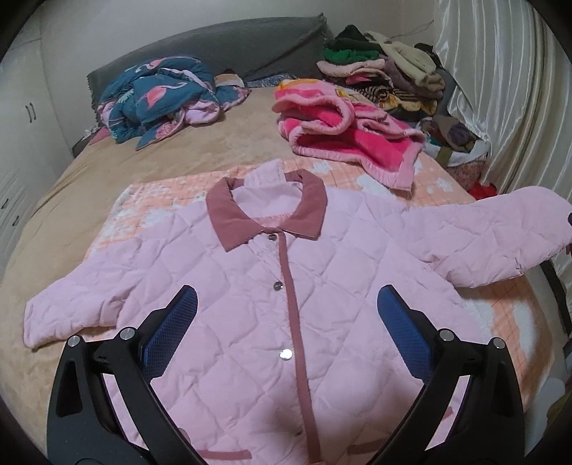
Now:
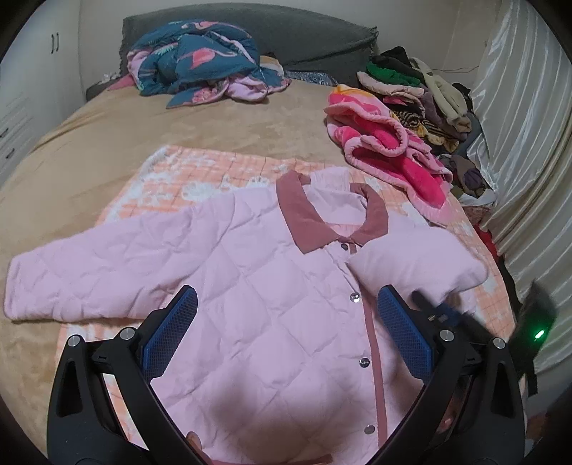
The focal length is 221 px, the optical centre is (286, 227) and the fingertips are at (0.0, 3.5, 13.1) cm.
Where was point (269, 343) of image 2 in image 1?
[190, 336]
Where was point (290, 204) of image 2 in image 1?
[215, 209]
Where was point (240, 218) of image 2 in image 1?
[175, 232]
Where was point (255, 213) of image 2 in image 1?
[188, 225]
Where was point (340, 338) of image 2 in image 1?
[259, 330]
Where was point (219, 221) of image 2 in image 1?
[160, 238]
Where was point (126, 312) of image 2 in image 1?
[97, 321]
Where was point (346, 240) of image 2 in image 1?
[273, 230]
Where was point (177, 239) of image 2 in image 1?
[129, 260]
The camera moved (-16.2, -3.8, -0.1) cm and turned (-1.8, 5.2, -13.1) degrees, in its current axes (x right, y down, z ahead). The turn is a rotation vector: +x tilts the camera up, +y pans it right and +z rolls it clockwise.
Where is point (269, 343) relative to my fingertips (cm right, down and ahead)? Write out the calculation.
Match in image 1: (190, 336)
Lens distortion: too large to triangulate
Depth: about 24.4 cm
Right of the camera: about -2.1 cm
Down from the camera: about 14.3 cm
Offset = (right, down, depth) - fingertips = (-2.1, 14.3, 24.4) - (0.0, 3.5, 13.1) = (-2.1, 10.8, 11.3) cm
Would closing now pinch that exact spot? no
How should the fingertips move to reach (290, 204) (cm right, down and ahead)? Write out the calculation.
Match in image 1: (215, 209)
Lens distortion: small
Without the rotation = (215, 209) rotated by (1.8, -5.2, 13.1) degrees = (199, 183)
Disparity in x = 199 - 290 = -91 px
Pixels from centre = 199 - 286 = -87 px
Depth = (focal length * move right - pixels from centre * move ahead) / disparity = (221 * (-16.2) - (-87) * (-0.1)) / (-91) = (-3580.2 - 8.7) / (-91) = -3588.9 / (-91) = 39.4 cm
Right of the camera = (x - centre x) * depth / focal length = (290 - 286) * 39.4 / 221 = 0.7 cm
Down from the camera = (y - centre y) * depth / focal length = (204 - 227) * 39.4 / 221 = -4.1 cm
Offset = (right, down, depth) - fingertips = (0.7, -4.1, 39.4) - (0.0, 3.5, 13.1) = (0.7, -7.6, 26.3) cm
Would closing now pinch that exact spot? no
